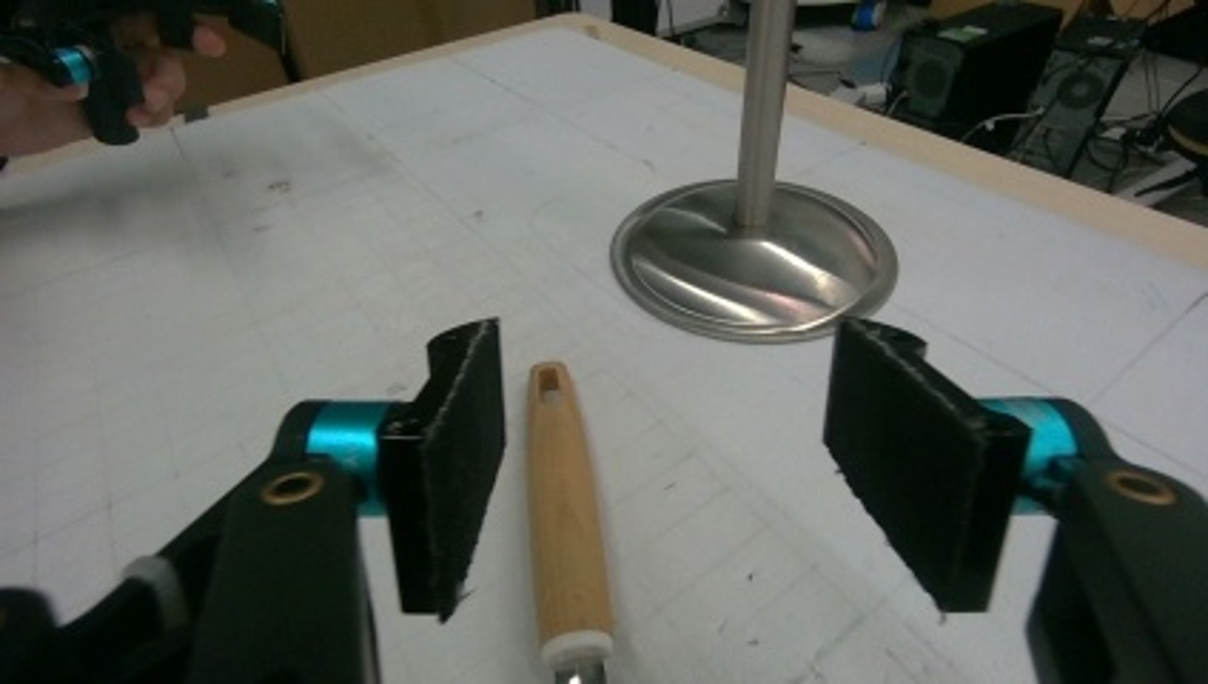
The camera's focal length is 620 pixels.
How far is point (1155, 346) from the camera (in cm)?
25.6
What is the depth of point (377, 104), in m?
0.529
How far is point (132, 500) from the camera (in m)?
0.235
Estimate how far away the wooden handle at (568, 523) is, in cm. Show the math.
Actual span ≈ 2.2 cm
Edges: (530, 527), (598, 520)
Span in pixels = √((598 - 530)² + (527 - 520)²) = 68 px
Distance from the camera = focal length × actual span / span in pixels = 620 × 2.2 / 68 = 20.1 cm
